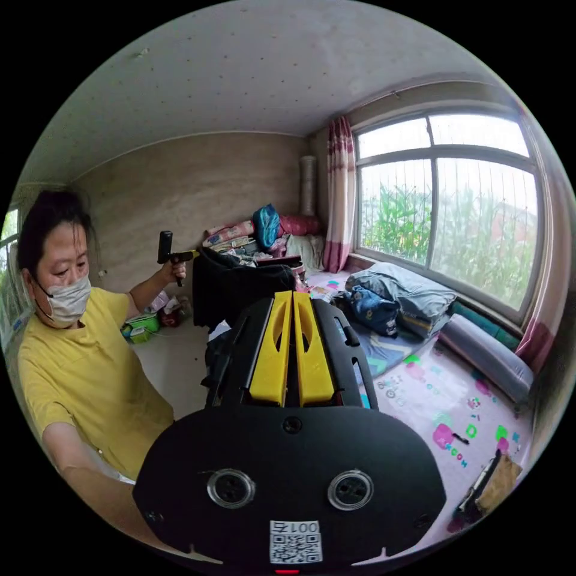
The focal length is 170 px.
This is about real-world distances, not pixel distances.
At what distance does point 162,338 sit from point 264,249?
186.7cm

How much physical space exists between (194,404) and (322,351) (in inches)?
62.40

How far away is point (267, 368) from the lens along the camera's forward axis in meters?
0.068

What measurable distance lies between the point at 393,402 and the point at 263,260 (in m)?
1.481

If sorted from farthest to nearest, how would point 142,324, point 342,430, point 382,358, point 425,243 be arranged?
point 142,324 > point 425,243 > point 382,358 > point 342,430

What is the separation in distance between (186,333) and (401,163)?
10.941 ft

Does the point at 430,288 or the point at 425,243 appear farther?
the point at 425,243

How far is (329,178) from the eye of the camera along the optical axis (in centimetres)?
180.2

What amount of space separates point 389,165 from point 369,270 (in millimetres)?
1310

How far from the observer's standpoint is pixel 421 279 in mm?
1111

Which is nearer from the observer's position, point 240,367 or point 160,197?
point 240,367

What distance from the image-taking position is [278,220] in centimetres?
198.2

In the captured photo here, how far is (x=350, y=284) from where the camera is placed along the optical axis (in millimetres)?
1436

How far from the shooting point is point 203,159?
5.592 ft

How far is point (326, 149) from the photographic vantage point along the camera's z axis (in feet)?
5.959

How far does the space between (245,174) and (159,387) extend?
279.8cm

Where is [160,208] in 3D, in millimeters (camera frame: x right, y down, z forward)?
(-1783, -1173, 1725)

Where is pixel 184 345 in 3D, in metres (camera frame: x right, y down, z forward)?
(-1.299, 0.627, 1.770)

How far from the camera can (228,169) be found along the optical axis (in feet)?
6.220

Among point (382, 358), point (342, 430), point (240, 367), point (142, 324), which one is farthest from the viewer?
point (142, 324)

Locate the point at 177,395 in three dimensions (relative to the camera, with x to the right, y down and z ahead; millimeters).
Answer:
(-1009, 897, 1148)

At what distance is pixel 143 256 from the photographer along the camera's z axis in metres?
1.840
